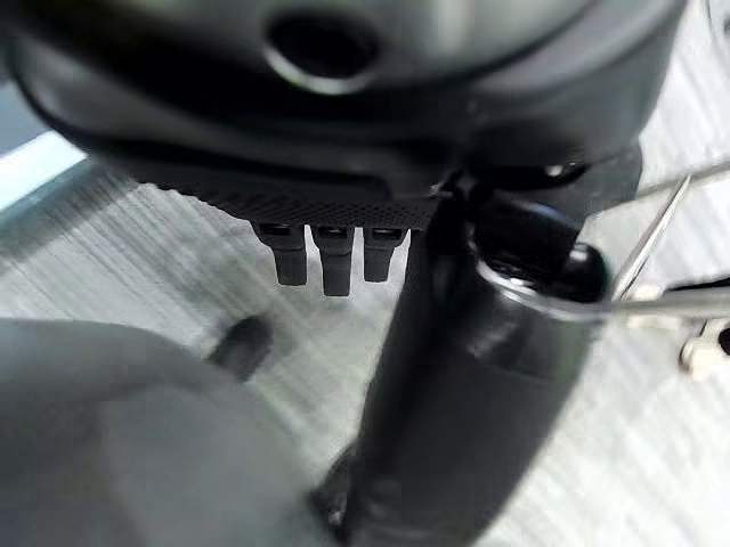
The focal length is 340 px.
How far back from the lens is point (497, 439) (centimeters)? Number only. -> 7.3
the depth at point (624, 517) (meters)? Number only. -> 0.814
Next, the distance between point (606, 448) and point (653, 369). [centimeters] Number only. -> 26.0
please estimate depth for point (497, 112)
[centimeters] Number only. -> 4.9
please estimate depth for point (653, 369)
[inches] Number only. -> 35.7
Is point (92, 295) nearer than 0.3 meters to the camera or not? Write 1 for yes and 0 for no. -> 0
